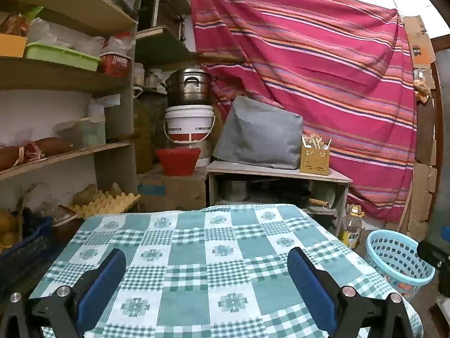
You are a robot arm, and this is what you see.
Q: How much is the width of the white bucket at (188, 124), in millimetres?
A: Close to 302 mm.
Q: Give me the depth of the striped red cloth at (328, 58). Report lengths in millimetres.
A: That's 880 mm.
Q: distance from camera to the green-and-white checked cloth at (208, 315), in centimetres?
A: I'd say 26.2 cm.
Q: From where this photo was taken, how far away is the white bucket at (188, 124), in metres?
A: 1.071 m.
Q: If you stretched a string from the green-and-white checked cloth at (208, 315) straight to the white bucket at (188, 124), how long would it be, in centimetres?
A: Around 100.1 cm.
